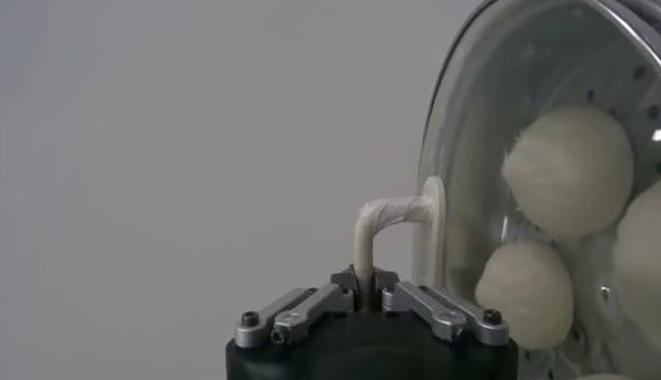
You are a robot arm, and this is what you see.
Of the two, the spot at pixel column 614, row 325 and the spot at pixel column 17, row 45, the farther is the spot at pixel column 17, row 45.
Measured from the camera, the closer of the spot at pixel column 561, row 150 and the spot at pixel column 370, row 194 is the spot at pixel column 561, row 150.
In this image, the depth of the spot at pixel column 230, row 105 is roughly forty-nine centimetres.
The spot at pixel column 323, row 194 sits fifty centimetres from the camera.
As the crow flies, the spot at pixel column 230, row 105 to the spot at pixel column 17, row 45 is twenty-nine centimetres.
